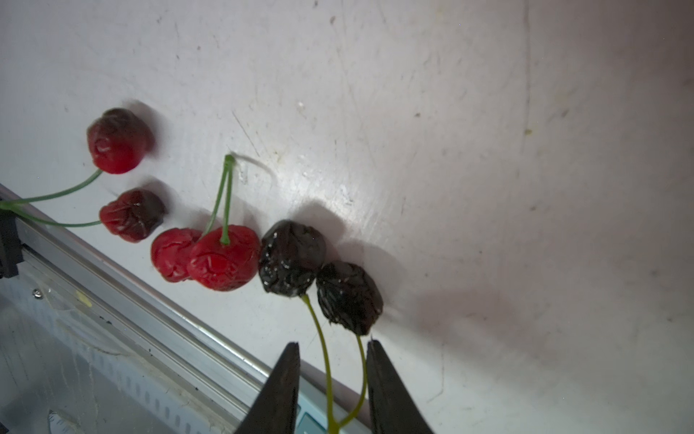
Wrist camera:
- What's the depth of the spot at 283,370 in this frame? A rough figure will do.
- Approx. 76 mm
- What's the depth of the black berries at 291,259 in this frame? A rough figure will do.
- Approx. 89 mm
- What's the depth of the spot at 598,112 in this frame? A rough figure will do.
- Approx. 68 mm
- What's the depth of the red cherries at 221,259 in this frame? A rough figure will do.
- Approx. 103 mm
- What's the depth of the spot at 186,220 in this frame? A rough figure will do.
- Approx. 135 mm
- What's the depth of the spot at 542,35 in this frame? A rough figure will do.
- Approx. 68 mm
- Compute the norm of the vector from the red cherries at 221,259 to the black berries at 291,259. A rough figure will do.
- Approx. 35 mm
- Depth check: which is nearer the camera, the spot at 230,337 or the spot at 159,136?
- The spot at 159,136
